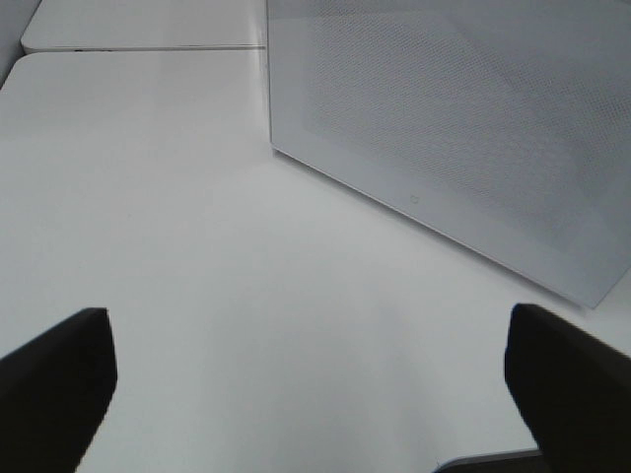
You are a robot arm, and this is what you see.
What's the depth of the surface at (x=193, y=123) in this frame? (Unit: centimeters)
55.8

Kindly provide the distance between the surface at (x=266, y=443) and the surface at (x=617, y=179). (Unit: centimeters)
28.3

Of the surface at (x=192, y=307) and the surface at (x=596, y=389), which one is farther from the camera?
surface at (x=192, y=307)

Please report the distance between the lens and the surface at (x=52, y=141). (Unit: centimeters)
53.6

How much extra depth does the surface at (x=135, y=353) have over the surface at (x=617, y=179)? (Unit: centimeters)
7.6

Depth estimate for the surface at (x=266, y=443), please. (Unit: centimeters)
33.5

